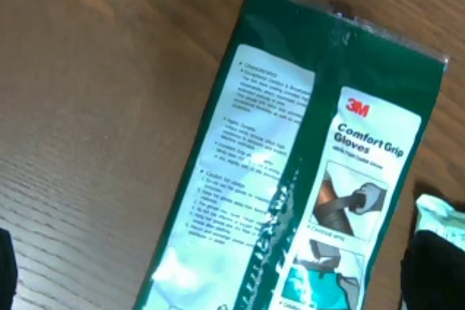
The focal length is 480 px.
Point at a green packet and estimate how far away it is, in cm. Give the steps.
Location: (320, 104)
Edge pixels: (187, 166), (383, 236)
Size in the image = sqrt((383 - 187)**2 + (236 - 166)**2) = 208 px
Physical size ~ 13.4 cm
Distance = focal length * physical size / size in the image = 480 * 13.4 / 208 = 30.9 cm
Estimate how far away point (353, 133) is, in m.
0.293
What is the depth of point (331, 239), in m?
0.285
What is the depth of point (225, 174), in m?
0.282
